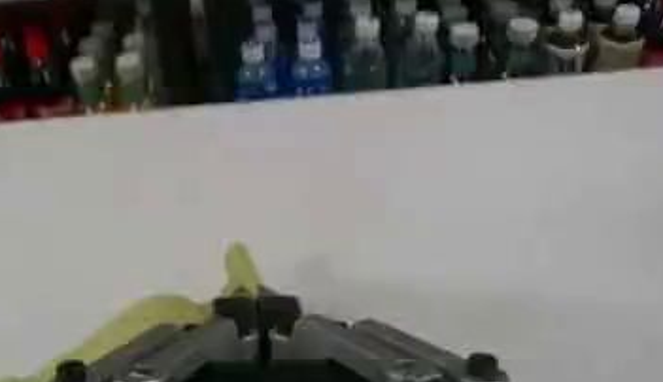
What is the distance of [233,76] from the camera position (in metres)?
0.90

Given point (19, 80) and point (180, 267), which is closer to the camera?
point (180, 267)

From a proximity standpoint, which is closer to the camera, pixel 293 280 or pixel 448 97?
pixel 293 280

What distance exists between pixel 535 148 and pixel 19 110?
0.82 m

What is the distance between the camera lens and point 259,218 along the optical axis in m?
0.29

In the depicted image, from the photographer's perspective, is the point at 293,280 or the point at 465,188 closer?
the point at 293,280

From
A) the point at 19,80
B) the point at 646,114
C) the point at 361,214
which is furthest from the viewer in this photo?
the point at 19,80

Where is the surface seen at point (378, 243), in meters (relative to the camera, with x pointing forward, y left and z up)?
(0.277, -0.019, -0.022)

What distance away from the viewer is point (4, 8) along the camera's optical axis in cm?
93.8

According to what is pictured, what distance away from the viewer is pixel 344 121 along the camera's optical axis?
34.8 cm

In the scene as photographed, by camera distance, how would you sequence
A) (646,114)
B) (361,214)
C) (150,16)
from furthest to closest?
(150,16)
(646,114)
(361,214)

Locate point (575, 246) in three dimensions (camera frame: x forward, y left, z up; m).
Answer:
(0.275, -0.099, -0.023)

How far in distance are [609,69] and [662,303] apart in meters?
0.77

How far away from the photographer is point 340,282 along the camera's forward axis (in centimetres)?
25.9

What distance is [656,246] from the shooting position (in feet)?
0.90

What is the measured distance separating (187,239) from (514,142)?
171 mm

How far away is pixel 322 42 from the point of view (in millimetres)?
941

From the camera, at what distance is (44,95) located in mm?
894

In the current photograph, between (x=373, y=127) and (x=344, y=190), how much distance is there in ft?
0.18

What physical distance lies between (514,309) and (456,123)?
4.96 inches

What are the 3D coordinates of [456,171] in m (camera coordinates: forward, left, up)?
(0.314, -0.059, 0.010)

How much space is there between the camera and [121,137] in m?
0.34

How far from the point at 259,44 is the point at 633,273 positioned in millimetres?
725
